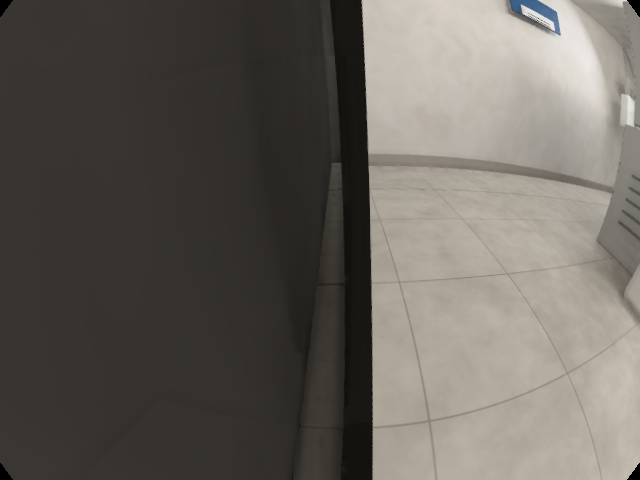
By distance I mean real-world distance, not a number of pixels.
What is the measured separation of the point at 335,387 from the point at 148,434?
0.519m

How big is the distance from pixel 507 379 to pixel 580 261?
1.005 m

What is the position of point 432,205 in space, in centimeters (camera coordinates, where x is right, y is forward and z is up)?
(71.1, 135.8, 21.8)

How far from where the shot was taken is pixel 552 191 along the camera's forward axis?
1.615 metres

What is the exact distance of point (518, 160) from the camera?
6.705 feet

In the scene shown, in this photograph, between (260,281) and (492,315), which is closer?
(260,281)

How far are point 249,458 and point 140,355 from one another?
0.198 m

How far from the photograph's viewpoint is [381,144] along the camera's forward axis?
2.204m

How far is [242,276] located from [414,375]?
52.4cm

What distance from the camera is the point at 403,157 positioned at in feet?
7.124

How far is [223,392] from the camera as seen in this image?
0.507 feet

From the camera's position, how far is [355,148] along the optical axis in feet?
0.110

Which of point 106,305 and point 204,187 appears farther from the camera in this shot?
point 204,187

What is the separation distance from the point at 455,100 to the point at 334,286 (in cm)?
233.7

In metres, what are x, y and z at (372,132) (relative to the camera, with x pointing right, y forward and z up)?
(0.527, 2.148, 1.078)

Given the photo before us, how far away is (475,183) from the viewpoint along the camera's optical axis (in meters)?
1.733

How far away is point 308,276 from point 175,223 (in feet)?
1.749

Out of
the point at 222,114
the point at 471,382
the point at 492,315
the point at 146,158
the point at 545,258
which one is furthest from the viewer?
the point at 545,258

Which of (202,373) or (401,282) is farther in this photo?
(401,282)

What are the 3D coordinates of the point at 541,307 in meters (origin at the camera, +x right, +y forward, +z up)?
(0.826, 0.572, -0.252)

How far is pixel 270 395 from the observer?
0.265 metres

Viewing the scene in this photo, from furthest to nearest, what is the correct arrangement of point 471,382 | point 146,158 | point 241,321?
point 471,382 → point 241,321 → point 146,158

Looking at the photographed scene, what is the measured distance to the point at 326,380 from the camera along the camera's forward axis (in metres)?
0.517
